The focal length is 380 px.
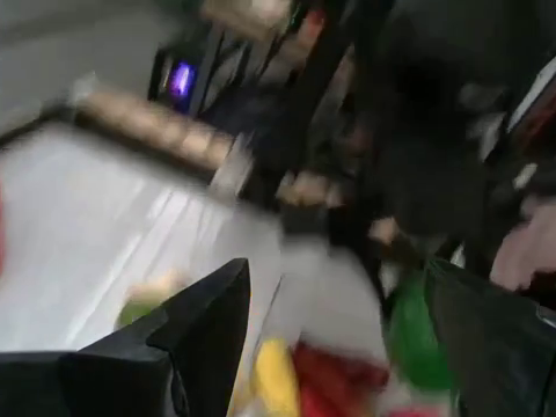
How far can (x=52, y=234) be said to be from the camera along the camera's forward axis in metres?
0.49

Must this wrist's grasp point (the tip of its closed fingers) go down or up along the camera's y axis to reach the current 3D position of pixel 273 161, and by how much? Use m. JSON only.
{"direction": "up", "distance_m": 0.098}

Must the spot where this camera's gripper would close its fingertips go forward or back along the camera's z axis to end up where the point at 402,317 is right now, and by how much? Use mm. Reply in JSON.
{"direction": "forward", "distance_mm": 151}

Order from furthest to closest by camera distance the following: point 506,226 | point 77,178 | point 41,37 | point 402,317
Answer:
1. point 41,37
2. point 77,178
3. point 402,317
4. point 506,226

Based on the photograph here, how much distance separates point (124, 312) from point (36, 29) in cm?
315.5

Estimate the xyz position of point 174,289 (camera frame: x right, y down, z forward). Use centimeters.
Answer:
(-12.2, 9.5, 45.1)

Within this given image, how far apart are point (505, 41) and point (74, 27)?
3.63 metres

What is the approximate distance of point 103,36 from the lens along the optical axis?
10.312 feet

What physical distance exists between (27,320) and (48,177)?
23.7cm

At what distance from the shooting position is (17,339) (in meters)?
0.38

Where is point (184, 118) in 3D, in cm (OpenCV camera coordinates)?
(-53.4, -51.7, 220.9)

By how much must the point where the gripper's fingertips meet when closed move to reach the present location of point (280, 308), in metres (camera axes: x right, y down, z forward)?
(-0.012, 0.122, 0.423)

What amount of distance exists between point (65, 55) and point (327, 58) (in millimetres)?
2788

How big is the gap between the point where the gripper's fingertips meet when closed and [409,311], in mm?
172

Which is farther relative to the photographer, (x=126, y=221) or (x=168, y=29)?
(x=168, y=29)

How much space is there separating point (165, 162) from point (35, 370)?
2.195 feet

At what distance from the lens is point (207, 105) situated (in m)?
2.30

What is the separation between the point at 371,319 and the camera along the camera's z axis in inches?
22.96

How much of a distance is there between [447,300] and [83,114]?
2.400ft

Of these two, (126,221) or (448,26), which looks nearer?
(448,26)

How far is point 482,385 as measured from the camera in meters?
0.07

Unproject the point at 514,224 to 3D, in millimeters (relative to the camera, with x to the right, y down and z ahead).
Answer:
(150, 10, 227)

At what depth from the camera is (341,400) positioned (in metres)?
0.41

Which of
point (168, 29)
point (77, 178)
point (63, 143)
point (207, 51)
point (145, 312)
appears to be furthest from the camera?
point (168, 29)

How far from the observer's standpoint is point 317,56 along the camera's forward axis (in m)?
0.51

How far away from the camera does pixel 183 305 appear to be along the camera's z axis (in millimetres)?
77

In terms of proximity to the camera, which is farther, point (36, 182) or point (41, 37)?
point (41, 37)
